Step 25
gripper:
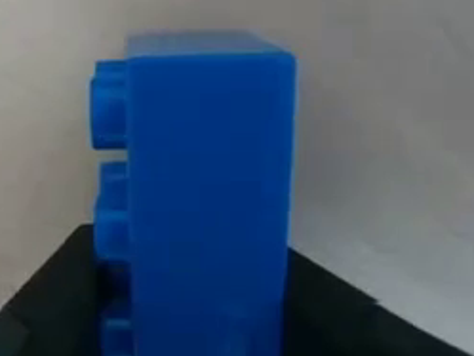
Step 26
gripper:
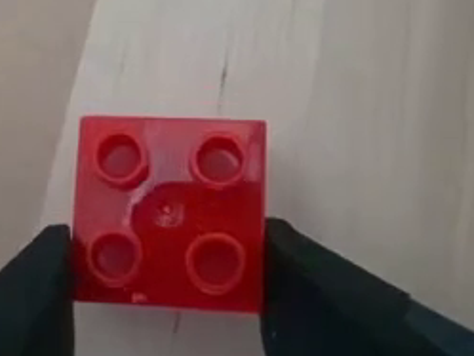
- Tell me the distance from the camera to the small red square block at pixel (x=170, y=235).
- 4 inches.
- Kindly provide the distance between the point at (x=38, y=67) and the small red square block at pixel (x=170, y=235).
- 2 inches.
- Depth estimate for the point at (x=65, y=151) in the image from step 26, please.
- 5 inches.
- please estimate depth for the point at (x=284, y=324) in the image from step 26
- 4 inches.
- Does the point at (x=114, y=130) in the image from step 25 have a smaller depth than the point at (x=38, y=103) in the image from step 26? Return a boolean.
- True
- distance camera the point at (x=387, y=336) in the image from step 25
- 3 inches.
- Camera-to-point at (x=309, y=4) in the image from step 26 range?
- 5 inches.
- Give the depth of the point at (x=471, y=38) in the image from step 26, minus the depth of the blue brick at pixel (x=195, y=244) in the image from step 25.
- 2 inches.
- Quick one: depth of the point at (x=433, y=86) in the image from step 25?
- 5 inches.
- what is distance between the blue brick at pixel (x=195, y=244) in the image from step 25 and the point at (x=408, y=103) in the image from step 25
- 2 inches.
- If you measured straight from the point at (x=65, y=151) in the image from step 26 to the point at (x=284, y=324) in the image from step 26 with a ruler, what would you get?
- 2 inches.
